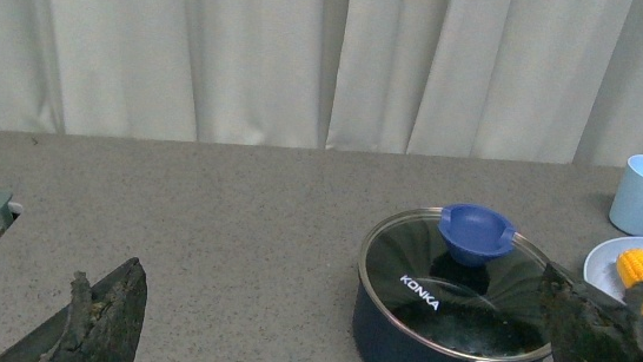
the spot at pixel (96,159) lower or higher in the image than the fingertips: higher
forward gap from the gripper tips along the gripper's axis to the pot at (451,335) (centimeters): 16
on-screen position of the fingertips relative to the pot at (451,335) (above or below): above
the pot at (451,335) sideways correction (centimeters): right by 10
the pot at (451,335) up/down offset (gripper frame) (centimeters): down by 19
